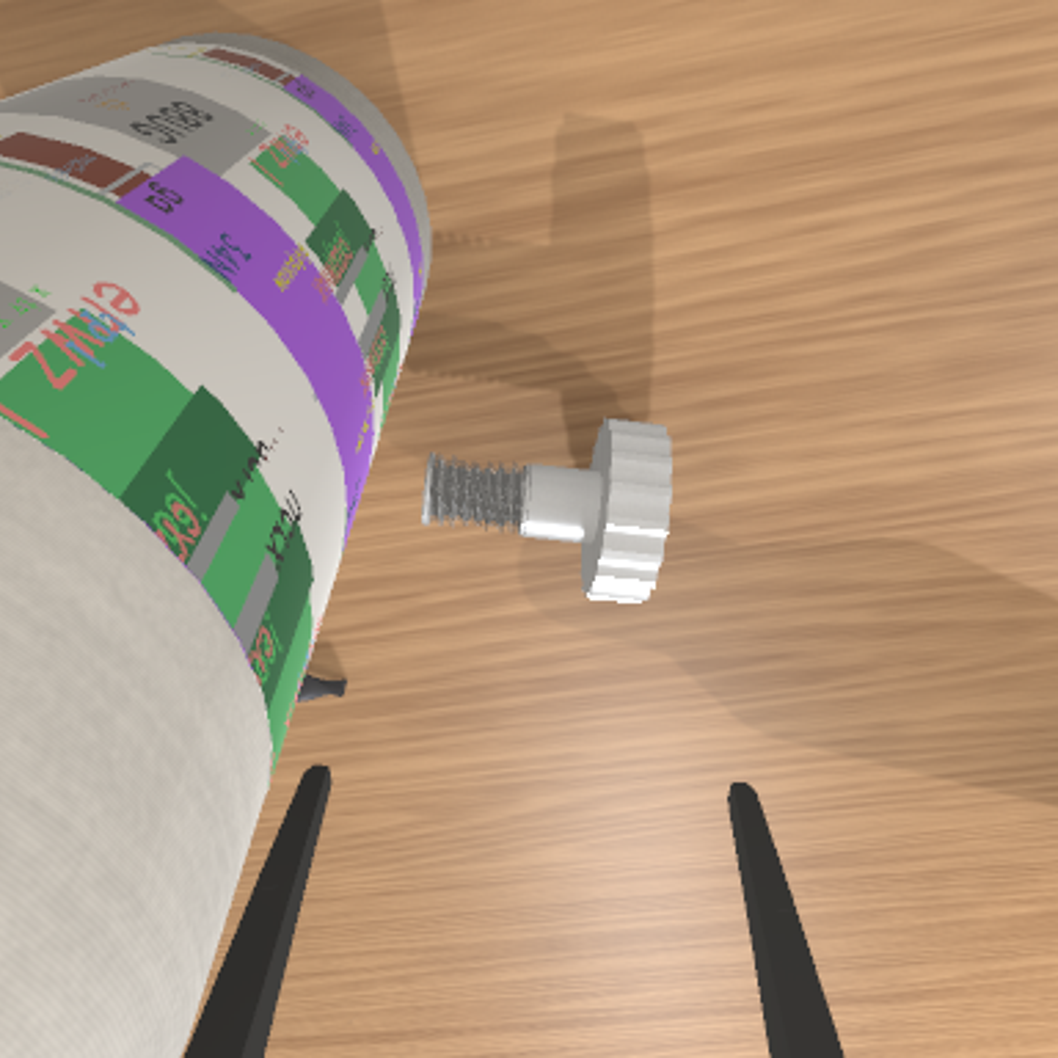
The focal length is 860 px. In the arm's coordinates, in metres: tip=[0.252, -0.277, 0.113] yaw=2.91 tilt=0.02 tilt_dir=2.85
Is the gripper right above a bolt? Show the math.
Bolt: pixel (577, 505)
Spot straight below the gripper: (535, 487)
Offset right in the image ≈ 0.008 m
Offset up in the image ≈ 0.013 m, after correcting for the viewing angle (in raw pixels, the point is below the landing spot)
Image right, in the arm's axes = (cos(yaw), sin(yaw)) = (cos(2.91), sin(2.91)) = (-0.973, 0.230)
Image up, in the arm's axes = (-sin(yaw), cos(yaw)) = (-0.230, -0.973)
Move = offset right · image right + offset up · image up = 0.008 · (-0.973, 0.230) + 0.013 · (-0.230, -0.973) = (-0.011, -0.011) m
New position = tip + move = (0.252, -0.277) + (-0.011, -0.011) = (0.241, -0.288) m
Distance to move = √((-0.011)² + (-0.011)²) = 0.016 m
Lined up (within 0.02 m)? 0.016 < 0.02, so yes
